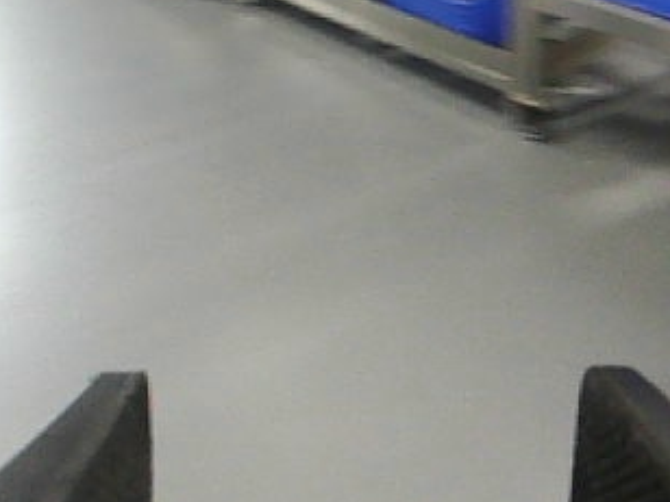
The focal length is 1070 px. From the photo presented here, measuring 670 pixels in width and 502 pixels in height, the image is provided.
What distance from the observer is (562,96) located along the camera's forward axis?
2639mm

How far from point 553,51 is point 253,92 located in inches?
32.81

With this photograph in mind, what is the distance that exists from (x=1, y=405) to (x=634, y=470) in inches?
72.20

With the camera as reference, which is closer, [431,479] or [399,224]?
[431,479]

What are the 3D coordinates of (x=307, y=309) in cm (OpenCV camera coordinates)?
(-5.0, 10.9, 200.8)

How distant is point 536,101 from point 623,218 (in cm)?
45.6

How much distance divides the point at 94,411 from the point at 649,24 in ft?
7.17

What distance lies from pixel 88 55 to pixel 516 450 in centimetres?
204.2

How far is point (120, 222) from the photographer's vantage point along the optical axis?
233.3cm

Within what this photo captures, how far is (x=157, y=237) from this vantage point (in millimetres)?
2263

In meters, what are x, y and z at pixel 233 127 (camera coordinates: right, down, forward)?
(-0.258, -0.317, 2.730)

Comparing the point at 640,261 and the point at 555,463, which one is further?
the point at 640,261

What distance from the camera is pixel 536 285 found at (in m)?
2.04

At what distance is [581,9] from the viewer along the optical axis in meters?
2.30

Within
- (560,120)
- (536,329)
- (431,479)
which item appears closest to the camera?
(431,479)

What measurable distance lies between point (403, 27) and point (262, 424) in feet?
4.86

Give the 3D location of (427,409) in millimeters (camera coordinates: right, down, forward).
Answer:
(150, 256, 1752)

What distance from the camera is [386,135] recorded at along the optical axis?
103.81 inches

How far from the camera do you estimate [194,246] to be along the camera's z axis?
7.316 feet

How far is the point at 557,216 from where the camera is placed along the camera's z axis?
2.26 meters

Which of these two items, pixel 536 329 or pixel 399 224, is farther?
pixel 399 224

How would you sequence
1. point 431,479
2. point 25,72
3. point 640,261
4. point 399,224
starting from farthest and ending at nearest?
point 25,72 → point 399,224 → point 640,261 → point 431,479

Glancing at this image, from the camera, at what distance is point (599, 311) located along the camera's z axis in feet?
6.41
